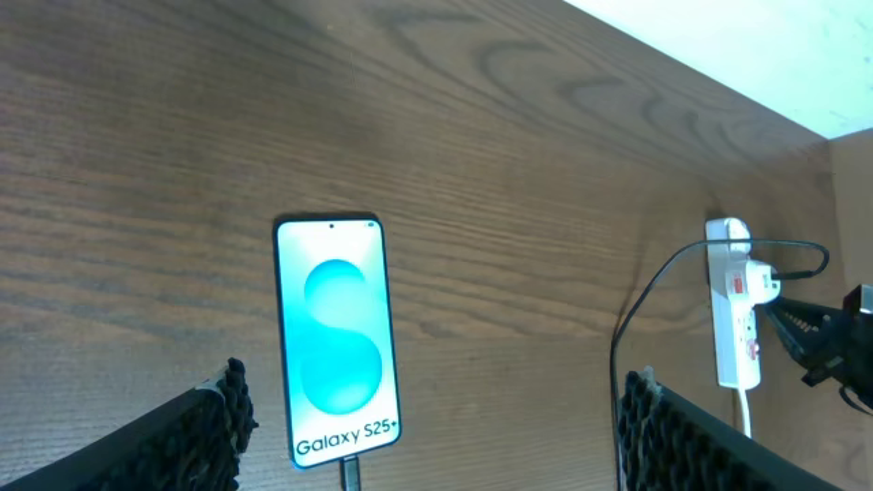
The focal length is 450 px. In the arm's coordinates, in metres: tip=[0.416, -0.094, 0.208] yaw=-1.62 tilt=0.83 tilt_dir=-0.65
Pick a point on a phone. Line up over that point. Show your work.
Phone: at (329, 246)
Where the gripper would land: (256, 355)
Gap right in the picture ≈ 0.039 m
Gap up in the picture ≈ 0.072 m
Picture right, in the arm's axes = (cos(yaw), sin(yaw)) = (cos(-1.62), sin(-1.62)) = (-0.049, -0.999)
Picture up, in the arm's axes = (-sin(yaw), cos(yaw)) = (0.999, -0.049)
Move = gap right * picture right + gap up * picture up = 0.039 * (-0.049, -0.999) + 0.072 * (0.999, -0.049) = (0.070, -0.042) m
Goal = tip + move = (0.416, -0.094) + (0.070, -0.042) = (0.486, -0.136) m
Distance to move = sqrt(0.070^2 + (-0.042)^2) = 0.082 m
Lined up already (within 0.02 m)? 0.082 >= 0.02, so no
